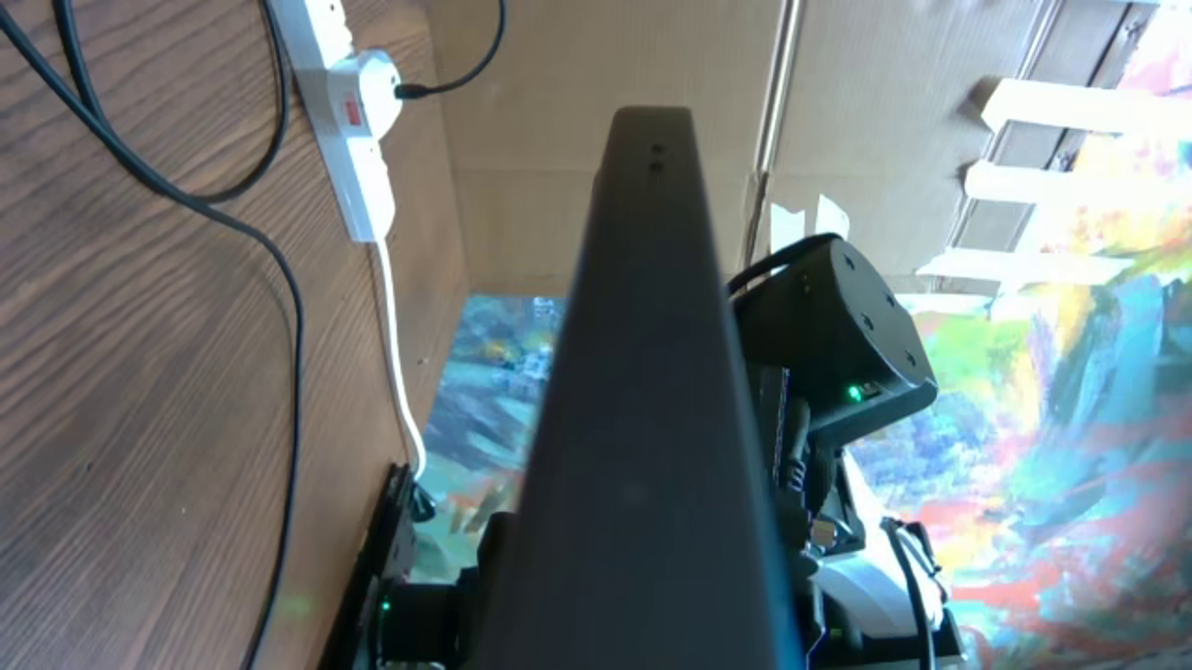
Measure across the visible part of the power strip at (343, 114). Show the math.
Physical size ≈ 6.4 cm
Edge pixels: (313, 125), (396, 97)
Size in the image = √((396 − 313)² + (125 − 97)²) = 88 px
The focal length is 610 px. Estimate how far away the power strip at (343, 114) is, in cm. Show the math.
Distance from the camera = focal length × physical size / size in the image = 610 × 6.4 / 88 = 44.4 cm
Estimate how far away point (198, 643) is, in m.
0.323
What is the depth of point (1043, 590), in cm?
155.0
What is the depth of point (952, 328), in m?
1.025
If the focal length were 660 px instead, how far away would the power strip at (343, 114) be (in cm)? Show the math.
Distance from the camera = focal length × physical size / size in the image = 660 × 6.4 / 88 = 48.0 cm
